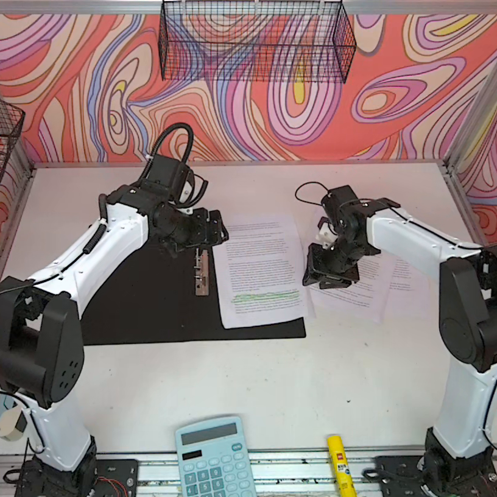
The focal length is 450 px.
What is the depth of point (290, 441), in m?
0.79
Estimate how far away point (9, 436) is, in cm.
76.9
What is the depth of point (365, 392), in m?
0.86
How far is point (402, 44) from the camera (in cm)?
103.2
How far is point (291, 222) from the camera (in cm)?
110.3
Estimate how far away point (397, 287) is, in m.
0.99
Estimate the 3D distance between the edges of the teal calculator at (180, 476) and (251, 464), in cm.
11.9
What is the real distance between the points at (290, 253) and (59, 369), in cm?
66.2
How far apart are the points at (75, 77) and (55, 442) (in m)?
0.81
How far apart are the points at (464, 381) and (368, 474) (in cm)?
29.7
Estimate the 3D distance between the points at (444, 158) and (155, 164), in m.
0.93
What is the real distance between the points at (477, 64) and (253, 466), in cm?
100.9
